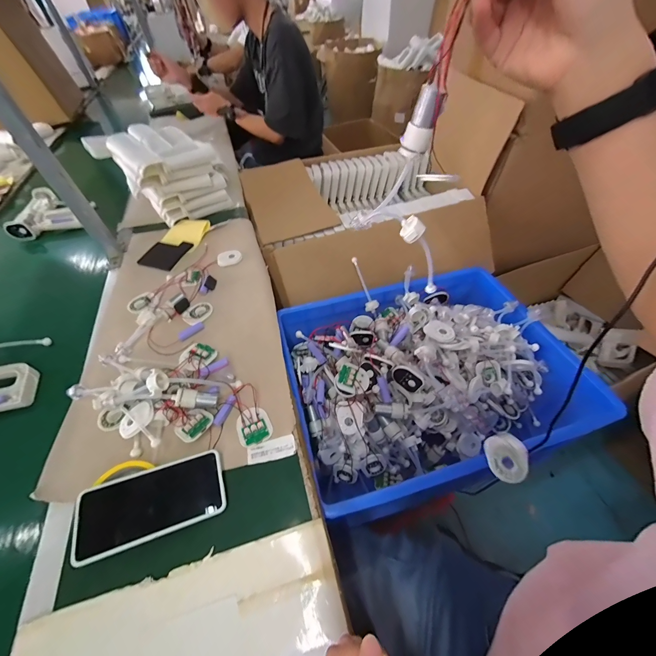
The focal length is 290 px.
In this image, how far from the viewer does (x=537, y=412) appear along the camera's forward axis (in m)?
0.636

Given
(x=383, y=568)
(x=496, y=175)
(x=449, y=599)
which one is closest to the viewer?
(x=449, y=599)

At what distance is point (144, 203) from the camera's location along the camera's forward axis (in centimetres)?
83.1

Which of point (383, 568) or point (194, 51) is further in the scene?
point (194, 51)

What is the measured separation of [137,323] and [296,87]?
109.2cm

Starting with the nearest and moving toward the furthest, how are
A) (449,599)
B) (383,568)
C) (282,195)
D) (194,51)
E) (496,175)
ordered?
(449,599)
(383,568)
(496,175)
(282,195)
(194,51)

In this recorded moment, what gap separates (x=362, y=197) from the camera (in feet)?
3.655

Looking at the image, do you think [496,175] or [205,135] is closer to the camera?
[496,175]

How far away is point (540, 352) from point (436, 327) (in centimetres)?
22.1

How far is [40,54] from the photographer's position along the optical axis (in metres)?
1.368

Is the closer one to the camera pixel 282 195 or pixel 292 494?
pixel 292 494

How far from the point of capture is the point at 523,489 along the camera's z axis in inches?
42.47

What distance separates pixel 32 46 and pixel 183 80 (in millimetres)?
816

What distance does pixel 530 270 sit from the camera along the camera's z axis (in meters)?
1.329

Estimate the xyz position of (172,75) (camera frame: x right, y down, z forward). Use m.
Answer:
(-0.631, -1.022, 1.183)

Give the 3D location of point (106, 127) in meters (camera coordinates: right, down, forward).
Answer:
(-1.512, -1.368, 1.992)

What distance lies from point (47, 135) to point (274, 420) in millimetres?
1758

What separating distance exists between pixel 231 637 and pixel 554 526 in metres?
1.194

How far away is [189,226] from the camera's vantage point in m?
0.753

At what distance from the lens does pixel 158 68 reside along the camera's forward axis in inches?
45.77

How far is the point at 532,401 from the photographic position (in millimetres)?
636

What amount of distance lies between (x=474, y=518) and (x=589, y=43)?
1254 mm

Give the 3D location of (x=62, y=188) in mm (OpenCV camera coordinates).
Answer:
(-525, -275, 577)
